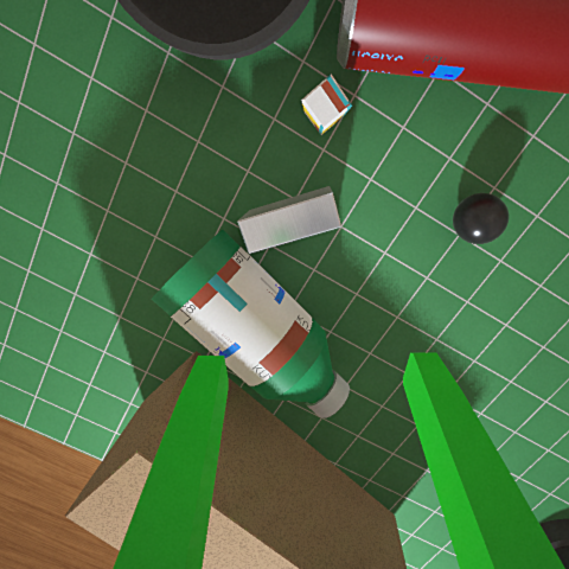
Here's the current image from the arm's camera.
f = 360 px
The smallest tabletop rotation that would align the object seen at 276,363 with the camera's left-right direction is 46 deg.
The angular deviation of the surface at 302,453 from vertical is 0 deg.
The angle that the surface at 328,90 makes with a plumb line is 90 deg.
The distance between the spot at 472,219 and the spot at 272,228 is 4.5 inches.
